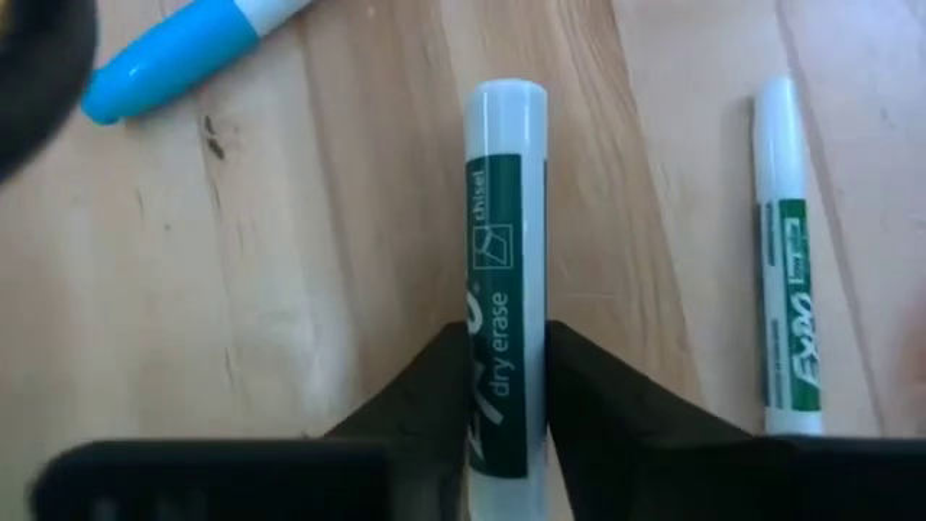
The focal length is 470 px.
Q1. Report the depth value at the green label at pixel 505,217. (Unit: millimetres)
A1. Somewhere near 86 millimetres.

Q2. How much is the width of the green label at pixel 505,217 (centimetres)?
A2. I'd say 1.0 centimetres.

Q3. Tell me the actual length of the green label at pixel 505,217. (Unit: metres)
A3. Around 0.059 metres long.

